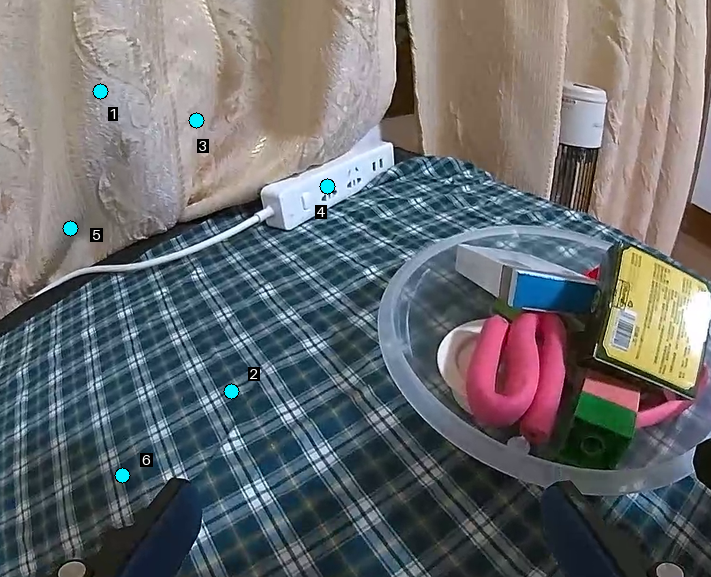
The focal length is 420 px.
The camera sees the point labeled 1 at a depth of 28.3 cm.
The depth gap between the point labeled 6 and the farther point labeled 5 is 17.2 cm.
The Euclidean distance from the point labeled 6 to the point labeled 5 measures 29.8 cm.
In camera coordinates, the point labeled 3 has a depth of 38.6 cm.
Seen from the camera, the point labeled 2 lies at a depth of 24.7 cm.
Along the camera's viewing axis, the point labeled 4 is 44.2 cm out.
